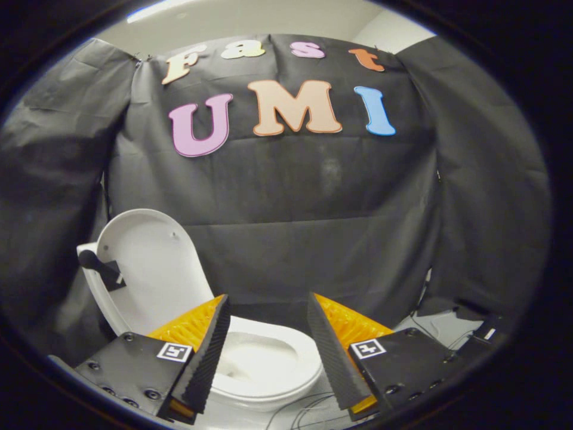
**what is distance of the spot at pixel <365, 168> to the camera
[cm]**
69.3

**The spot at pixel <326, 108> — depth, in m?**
0.637

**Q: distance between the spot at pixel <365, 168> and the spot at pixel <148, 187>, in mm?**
883

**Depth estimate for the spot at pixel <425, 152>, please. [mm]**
690

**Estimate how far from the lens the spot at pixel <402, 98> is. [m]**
0.633

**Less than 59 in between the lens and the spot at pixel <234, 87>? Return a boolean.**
True

